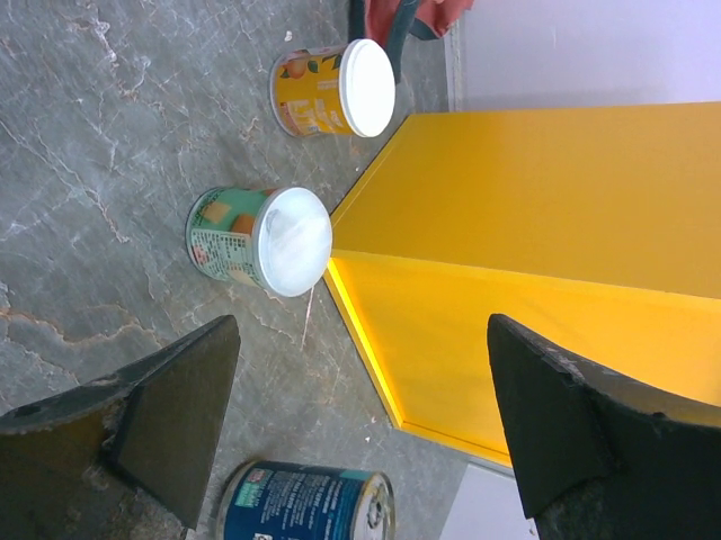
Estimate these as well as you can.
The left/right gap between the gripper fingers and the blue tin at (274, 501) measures 7 cm left.
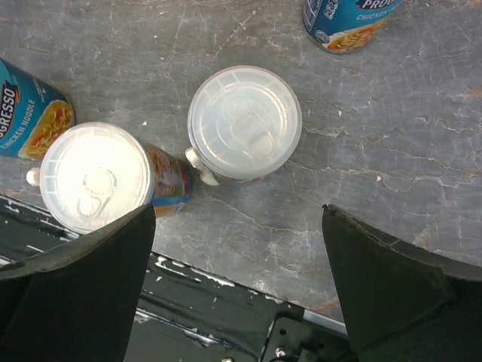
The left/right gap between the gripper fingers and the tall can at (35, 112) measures 18 cm left.
